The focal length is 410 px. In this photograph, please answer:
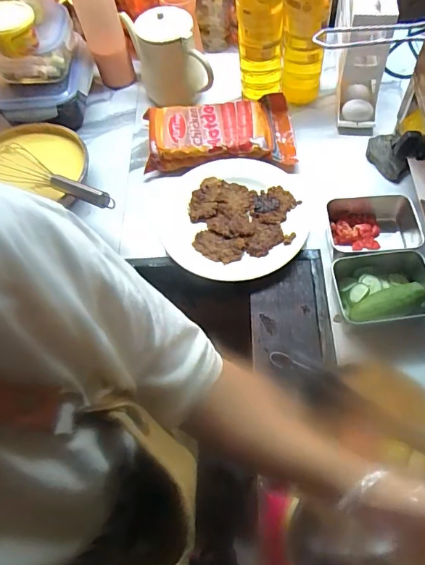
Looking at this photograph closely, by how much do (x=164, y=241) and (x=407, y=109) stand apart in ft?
1.53

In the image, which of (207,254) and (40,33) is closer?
(207,254)

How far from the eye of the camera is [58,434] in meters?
0.23

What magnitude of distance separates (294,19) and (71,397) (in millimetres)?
724

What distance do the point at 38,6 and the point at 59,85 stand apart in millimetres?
124

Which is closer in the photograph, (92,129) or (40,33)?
(40,33)

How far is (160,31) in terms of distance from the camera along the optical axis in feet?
2.48

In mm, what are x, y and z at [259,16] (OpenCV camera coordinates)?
(79, -429, 679)

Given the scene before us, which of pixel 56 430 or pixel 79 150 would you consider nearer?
pixel 56 430

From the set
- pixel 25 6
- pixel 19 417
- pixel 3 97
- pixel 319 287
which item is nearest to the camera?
pixel 19 417

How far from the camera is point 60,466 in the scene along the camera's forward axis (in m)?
0.23

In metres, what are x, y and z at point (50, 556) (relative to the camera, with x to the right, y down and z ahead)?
(-0.090, 0.156, 0.238)

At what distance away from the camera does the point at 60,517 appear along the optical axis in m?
0.24

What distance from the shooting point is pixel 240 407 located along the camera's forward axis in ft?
1.20

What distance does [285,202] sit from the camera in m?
0.68

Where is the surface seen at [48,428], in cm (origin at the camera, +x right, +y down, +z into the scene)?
(-8.7, 7.9, 22.7)

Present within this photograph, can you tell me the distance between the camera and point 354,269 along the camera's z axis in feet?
1.95

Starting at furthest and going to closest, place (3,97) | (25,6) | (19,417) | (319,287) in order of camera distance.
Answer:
(3,97)
(25,6)
(319,287)
(19,417)

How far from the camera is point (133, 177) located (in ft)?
2.54

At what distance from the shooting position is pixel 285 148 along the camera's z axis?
74.9cm

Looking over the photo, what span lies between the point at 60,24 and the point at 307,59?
0.45 metres

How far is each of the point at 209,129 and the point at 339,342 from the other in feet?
1.45

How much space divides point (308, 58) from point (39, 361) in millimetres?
759
